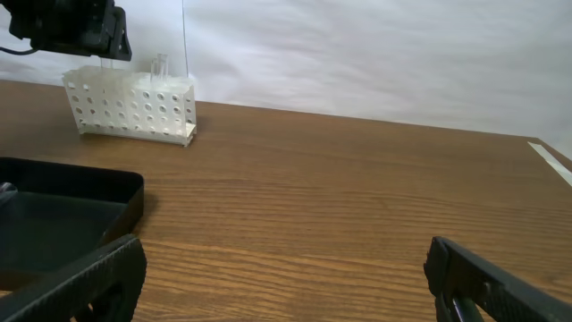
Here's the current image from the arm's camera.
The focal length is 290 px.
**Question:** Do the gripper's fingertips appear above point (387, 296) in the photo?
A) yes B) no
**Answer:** A

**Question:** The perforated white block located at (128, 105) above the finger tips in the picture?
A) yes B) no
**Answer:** A

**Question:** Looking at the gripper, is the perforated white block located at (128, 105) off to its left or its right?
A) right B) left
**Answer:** B

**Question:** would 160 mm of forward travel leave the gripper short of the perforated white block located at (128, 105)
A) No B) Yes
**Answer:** B

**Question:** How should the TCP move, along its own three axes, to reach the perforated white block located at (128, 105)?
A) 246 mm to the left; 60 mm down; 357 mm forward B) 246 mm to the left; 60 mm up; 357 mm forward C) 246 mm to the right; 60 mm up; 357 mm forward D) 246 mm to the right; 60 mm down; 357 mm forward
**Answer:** A

